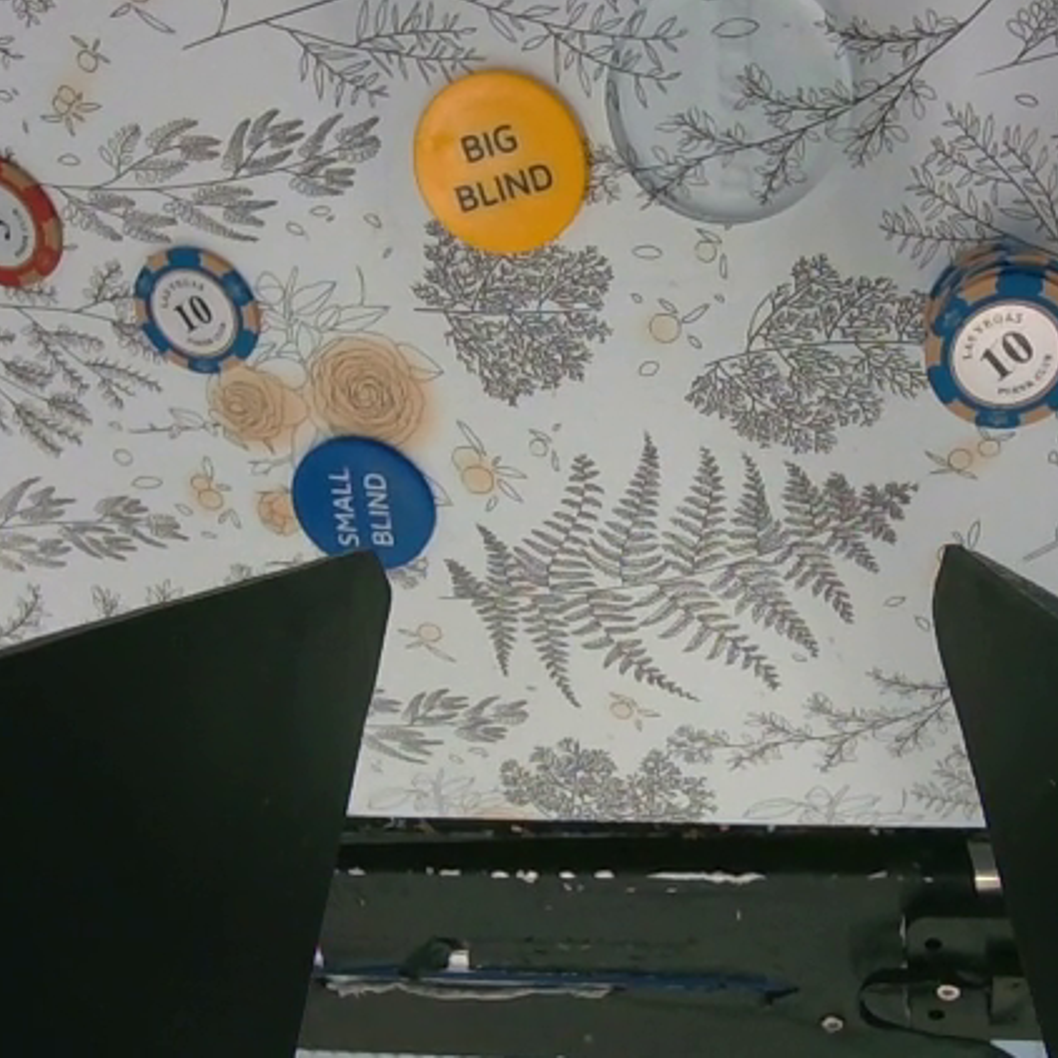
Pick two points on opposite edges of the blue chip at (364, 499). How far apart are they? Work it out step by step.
Real size ≈ 4.9 cm
Edge pixels: (293, 482), (434, 517)
Size in the image = √((434 - 293)² + (517 - 482)²) = 145 px
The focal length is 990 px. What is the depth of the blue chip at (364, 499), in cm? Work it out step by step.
Distance = focal length · real size / size in the image = 990 · 4.9 / 145 = 33.5 cm
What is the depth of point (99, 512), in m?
0.34
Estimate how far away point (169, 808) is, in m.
0.10
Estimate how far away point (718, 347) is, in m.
0.29
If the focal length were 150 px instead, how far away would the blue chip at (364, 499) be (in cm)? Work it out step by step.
Distance = focal length · real size / size in the image = 150 · 4.9 / 145 = 5.1 cm
